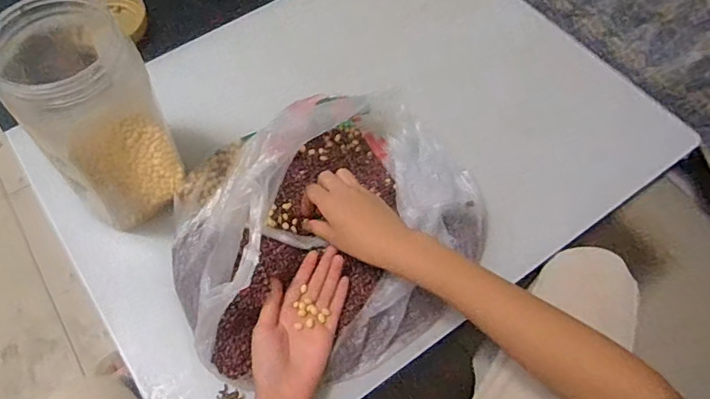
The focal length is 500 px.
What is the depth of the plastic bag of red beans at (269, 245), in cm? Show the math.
Endpoints: (173, 241), (486, 241)
True size ~ 31.0 cm
Apparent size = 486 - 173 = 313 px
Distance from the camera = focal length * true size / apparent size = 500 * 31.0 / 313 = 49.5 cm
